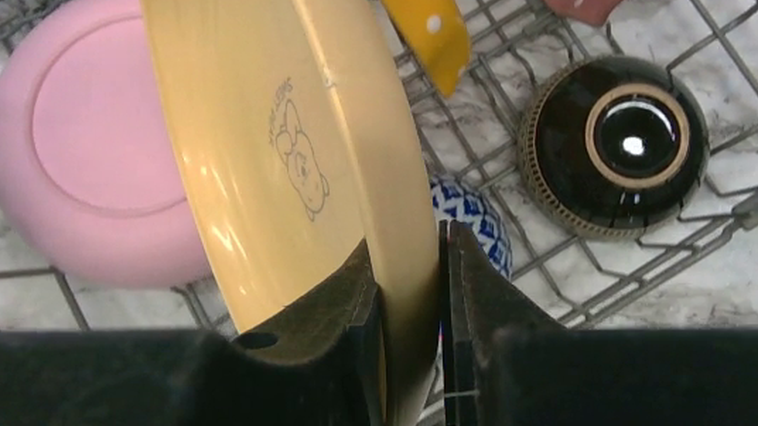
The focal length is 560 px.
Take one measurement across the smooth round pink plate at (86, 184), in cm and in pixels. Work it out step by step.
Actual size ≈ 16.6 cm
Edges: (46, 18), (114, 285)
Size in the image = sqrt((114 - 46)^2 + (285 - 18)^2) = 276 px
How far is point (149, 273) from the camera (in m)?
0.305
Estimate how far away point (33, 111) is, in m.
0.313
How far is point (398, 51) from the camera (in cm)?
36.7
